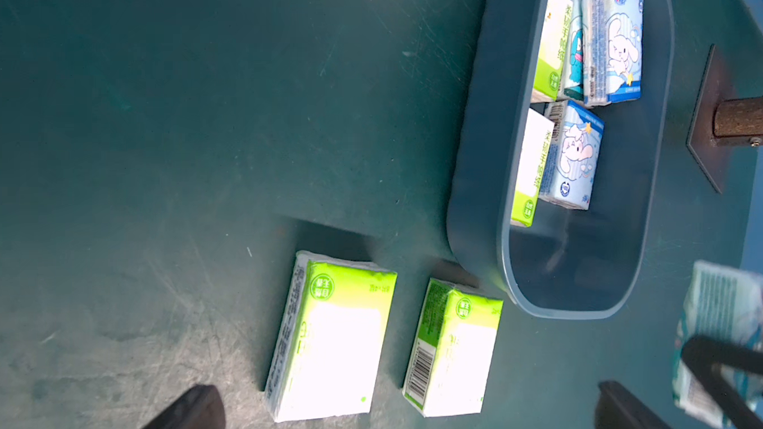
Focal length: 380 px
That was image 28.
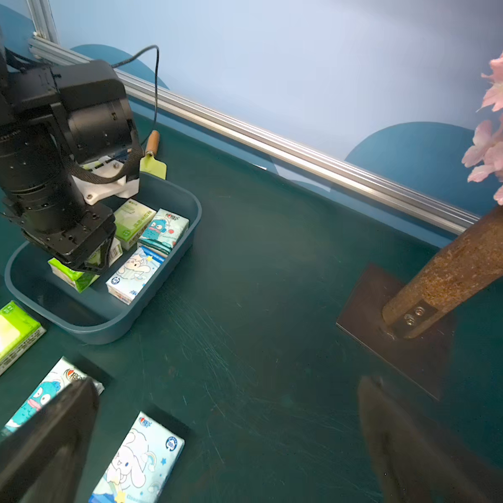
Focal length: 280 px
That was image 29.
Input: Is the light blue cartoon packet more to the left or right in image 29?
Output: left
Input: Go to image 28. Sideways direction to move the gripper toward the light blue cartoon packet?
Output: right
